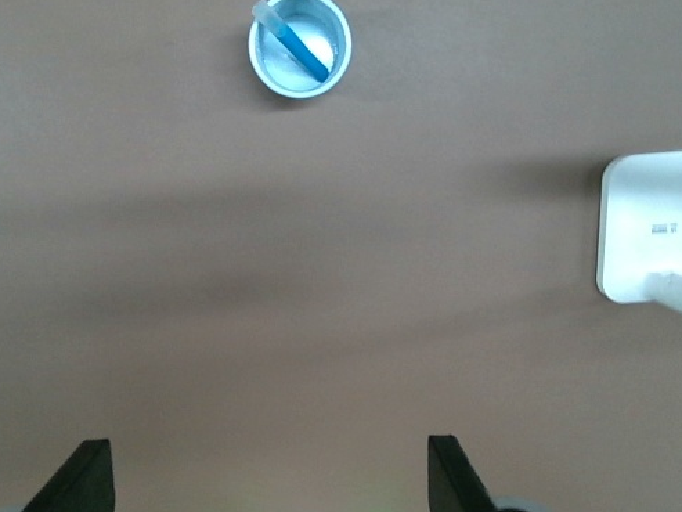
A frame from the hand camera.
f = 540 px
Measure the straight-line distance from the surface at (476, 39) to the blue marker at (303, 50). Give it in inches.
7.4 in
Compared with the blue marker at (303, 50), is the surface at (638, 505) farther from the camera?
yep
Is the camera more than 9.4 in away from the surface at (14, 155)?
yep
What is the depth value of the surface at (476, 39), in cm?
56.4 cm
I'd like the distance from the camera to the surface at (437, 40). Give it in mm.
562 mm
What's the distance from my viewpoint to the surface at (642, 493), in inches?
28.6 in
